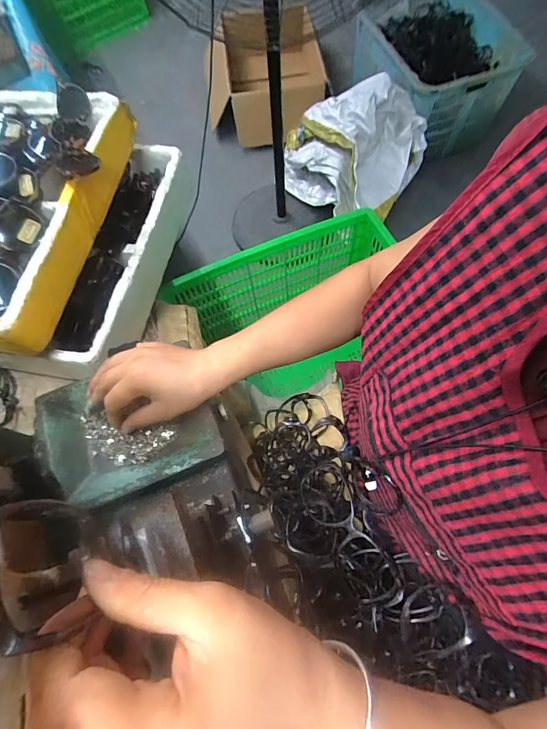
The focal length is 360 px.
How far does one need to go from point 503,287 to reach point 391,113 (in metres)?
1.358

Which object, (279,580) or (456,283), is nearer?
(456,283)

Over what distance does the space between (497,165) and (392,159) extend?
48.76 inches

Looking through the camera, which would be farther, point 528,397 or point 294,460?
point 294,460

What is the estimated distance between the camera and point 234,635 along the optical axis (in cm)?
15.3

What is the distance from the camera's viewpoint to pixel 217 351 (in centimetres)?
37.8

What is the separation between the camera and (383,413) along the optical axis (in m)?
0.307

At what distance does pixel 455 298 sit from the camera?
0.792 feet

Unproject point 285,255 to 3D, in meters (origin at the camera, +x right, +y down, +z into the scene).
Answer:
(0.034, -0.313, 1.053)

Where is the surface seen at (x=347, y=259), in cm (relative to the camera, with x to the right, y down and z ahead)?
(23.9, -33.9, 117.1)

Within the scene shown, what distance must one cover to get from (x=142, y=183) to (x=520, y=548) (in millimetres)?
650

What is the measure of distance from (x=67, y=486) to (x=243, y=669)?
0.317m

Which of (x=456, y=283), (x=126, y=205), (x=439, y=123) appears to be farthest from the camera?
(x=439, y=123)

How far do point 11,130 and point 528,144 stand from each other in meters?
0.570

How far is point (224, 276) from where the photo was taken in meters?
1.033

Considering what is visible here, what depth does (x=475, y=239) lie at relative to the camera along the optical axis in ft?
0.750

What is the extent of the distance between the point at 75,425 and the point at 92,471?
58 millimetres

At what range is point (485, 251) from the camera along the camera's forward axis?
8.86 inches

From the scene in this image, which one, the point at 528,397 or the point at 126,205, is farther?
the point at 126,205

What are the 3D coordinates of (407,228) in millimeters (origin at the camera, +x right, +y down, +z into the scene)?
(636, -643, 1721)

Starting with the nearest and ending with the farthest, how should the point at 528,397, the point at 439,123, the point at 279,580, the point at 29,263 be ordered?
the point at 528,397 → the point at 279,580 → the point at 29,263 → the point at 439,123

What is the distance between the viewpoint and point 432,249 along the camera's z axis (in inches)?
9.89

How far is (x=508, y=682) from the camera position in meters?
0.357
